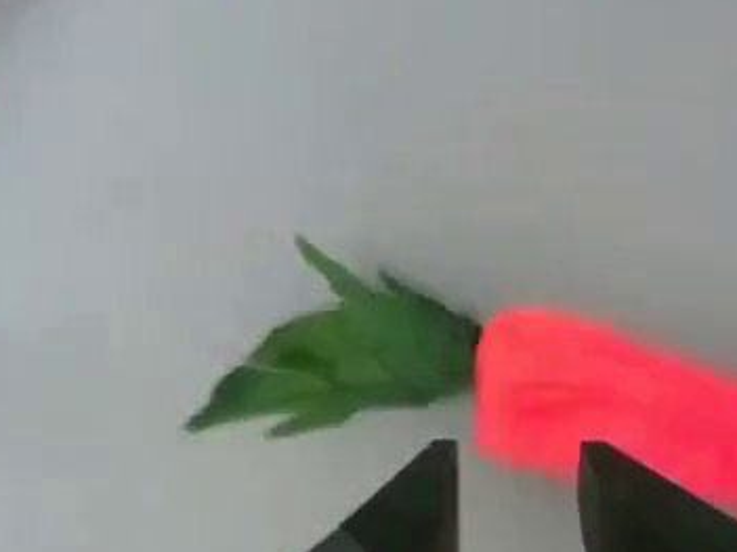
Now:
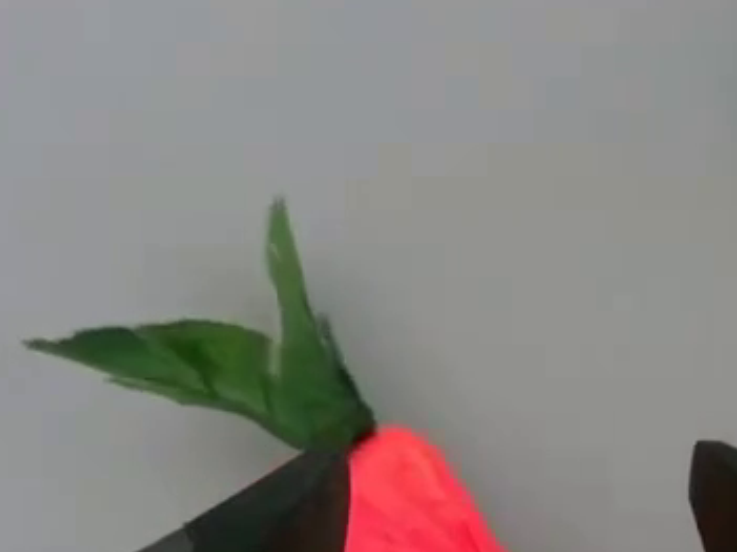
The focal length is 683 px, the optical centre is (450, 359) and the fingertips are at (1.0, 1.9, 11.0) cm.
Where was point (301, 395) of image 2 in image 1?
[407, 340]
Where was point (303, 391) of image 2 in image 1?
[406, 337]
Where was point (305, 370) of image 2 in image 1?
[396, 319]
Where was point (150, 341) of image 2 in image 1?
[264, 367]
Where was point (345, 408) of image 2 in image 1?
[445, 330]
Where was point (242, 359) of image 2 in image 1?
[344, 342]
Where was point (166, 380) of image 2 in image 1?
[300, 395]
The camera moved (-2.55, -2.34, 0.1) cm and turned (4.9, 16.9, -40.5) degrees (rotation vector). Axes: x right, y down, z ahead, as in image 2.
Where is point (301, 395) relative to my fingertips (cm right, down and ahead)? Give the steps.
Same point in image 1: (407, 340)
Lens distortion: small
Without the rotation = (407, 340) rotated by (-4.9, -16.9, 40.5) degrees = (216, 298)
Disparity in y = 298 - 395 = -97 px
Pixels from centre = 298 - 359 = -61 px
Depth = (focal length * move down - pixels from centre * move ahead) / disparity = (683 * (-2.34) - (-61) * 0.1) / (-97) = (-1598.22 - (-6.1)) / (-97) = -1592.12 / (-97) = 16.4 cm
Right of the camera = (x - centre x) * depth / focal length = (301 - 450) * 16.4 / 683 = -3.6 cm
Down from the camera = (y - centre y) * depth / focal length = (395 - 359) * 16.4 / 683 = 0.9 cm
From the fingertips = (right, down, depth) - fingertips = (-3.6, 0.9, 16.4) - (1.0, 1.9, 11.0) = (-4.6, -1.0, 5.4) cm
Between the fingers? no
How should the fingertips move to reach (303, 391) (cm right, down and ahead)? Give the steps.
Same point in image 1: (406, 337)
Lens distortion: small
Without the rotation = (406, 337) rotated by (-4.9, -16.9, 40.5) degrees = (218, 295)
Disparity in y = 295 - 391 = -96 px
Pixels from centre = 295 - 359 = -64 px
Depth = (focal length * move down - pixels from centre * move ahead) / disparity = (683 * (-2.34) - (-64) * 0.1) / (-96) = (-1598.22 - (-6.4)) / (-96) = -1591.82 / (-96) = 16.6 cm
Right of the camera = (x - centre x) * depth / focal length = (303 - 450) * 16.6 / 683 = -3.6 cm
Down from the camera = (y - centre y) * depth / focal length = (391 - 359) * 16.6 / 683 = 0.8 cm
From the fingertips = (right, down, depth) - fingertips = (-3.6, 0.8, 16.6) - (1.0, 1.9, 11.0) = (-4.6, -1.1, 5.6) cm
Between the fingers? no
